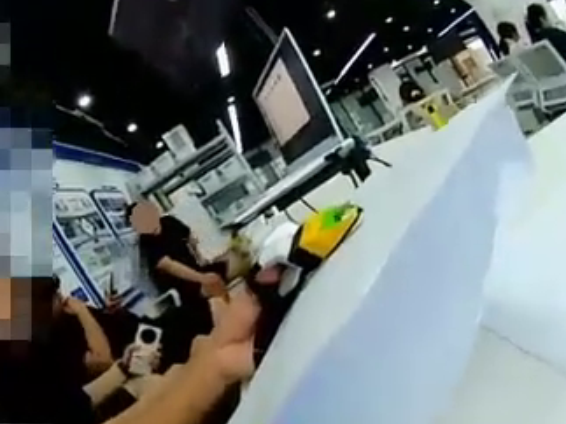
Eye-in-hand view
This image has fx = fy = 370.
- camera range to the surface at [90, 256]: 2.59 m
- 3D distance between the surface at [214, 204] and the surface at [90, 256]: 2.09 m
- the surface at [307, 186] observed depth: 0.68 m
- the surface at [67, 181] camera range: 2.92 m
